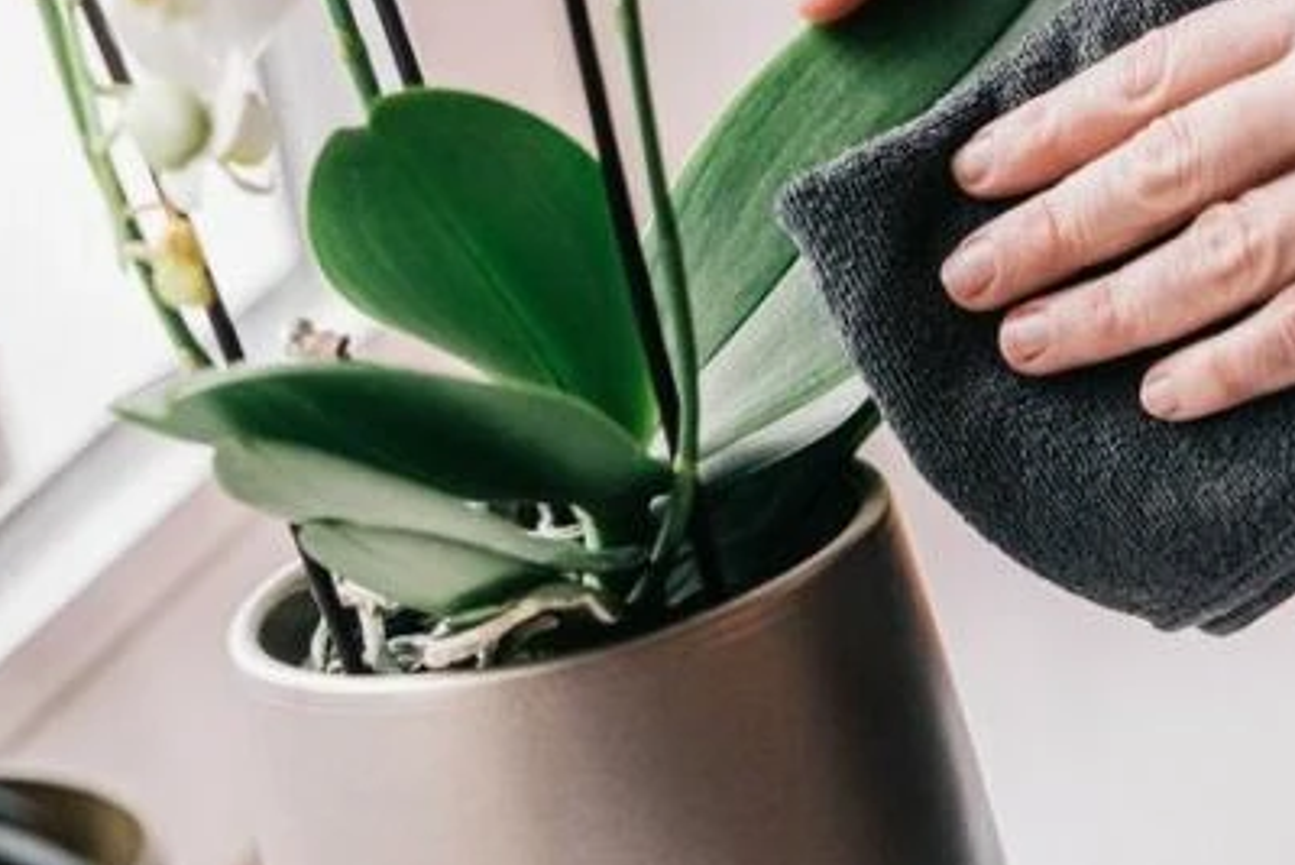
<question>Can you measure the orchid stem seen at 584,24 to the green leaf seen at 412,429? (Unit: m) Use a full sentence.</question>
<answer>The segment joining the orchid stem seen at 584,24 and the green leaf seen at 412,429 has a length of 0.099 m.</answer>
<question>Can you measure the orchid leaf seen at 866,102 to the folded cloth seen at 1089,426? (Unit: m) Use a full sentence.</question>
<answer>The segment joining the orchid leaf seen at 866,102 and the folded cloth seen at 1089,426 has a length of 0.103 m.</answer>
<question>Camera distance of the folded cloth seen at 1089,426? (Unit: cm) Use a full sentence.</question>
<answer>The folded cloth seen at 1089,426 has a depth from the camera of 119.2 cm.</answer>
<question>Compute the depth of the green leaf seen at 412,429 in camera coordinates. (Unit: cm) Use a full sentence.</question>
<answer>The z-distance from the camera to the green leaf seen at 412,429 is 108.2 cm.</answer>
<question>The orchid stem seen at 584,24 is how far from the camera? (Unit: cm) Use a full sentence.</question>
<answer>The range from the camera to the orchid stem seen at 584,24 is 109.0 cm.</answer>
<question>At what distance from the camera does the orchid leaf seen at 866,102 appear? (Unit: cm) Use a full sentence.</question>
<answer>The depth of the orchid leaf seen at 866,102 is 122.8 cm.</answer>
